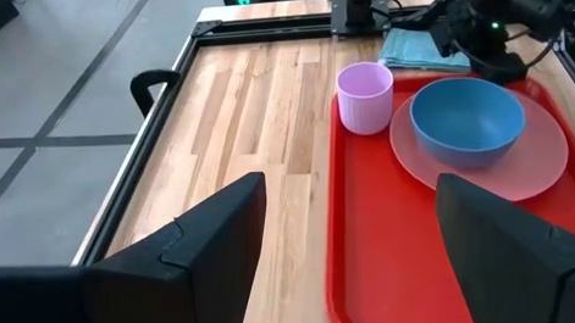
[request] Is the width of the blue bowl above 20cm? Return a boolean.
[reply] false
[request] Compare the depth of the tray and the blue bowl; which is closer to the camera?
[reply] tray
